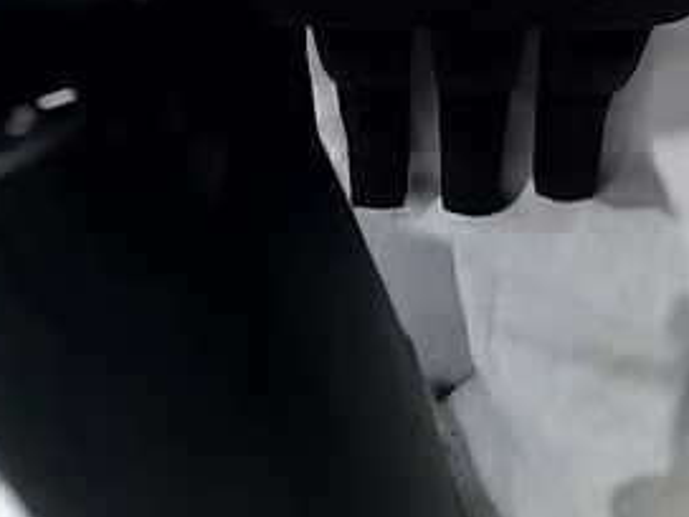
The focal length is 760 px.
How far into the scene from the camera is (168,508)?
3.10 inches

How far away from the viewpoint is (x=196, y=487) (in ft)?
0.254

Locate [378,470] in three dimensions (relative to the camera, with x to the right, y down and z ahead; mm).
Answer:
(4, 23, 86)

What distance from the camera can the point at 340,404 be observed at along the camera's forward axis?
80 mm

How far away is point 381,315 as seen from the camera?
85 mm

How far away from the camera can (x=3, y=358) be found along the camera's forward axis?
6.7 cm

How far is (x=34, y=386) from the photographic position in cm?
6.9

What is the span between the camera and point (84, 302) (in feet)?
0.211

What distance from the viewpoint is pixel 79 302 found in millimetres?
64

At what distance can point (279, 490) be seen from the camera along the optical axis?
80mm
